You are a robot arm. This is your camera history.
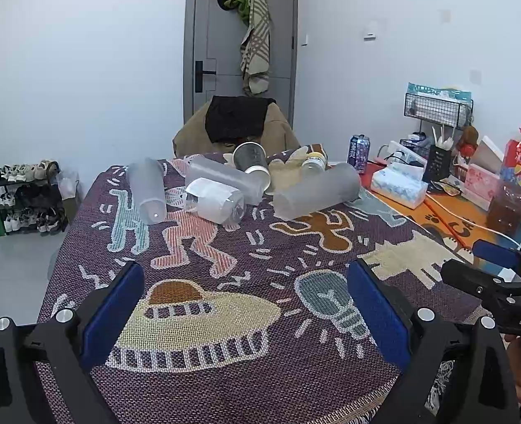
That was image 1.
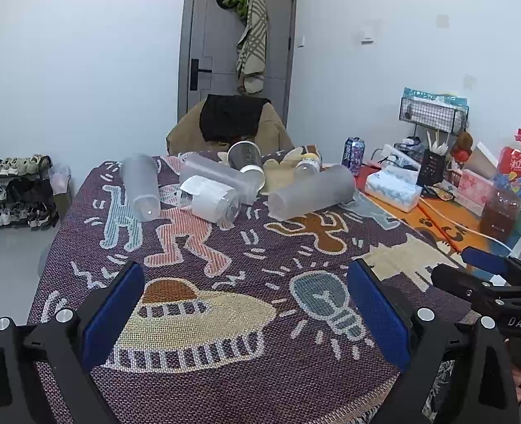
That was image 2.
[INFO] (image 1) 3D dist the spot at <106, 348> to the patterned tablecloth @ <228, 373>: 18.6 cm
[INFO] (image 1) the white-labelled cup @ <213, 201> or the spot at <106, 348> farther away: The white-labelled cup @ <213, 201>
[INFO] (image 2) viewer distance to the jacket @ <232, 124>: 112.9 cm
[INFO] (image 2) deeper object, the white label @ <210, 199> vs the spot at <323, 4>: The spot at <323, 4>
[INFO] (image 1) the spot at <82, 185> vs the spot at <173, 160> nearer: The spot at <173, 160>
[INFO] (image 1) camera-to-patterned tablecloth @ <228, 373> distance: 21.5 cm
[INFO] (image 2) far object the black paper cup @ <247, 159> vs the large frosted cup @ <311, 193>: The black paper cup
